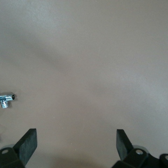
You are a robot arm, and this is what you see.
**Question:** Estimate how far from the lens the metal fitting at x=4, y=98 is. Give it in mm.
**Answer:** approximately 366 mm

**Question:** What translation, sideways and vertical only, points the jaws at the metal fitting at x=4, y=98, in mm?
**Answer:** left 210 mm, up 8 mm

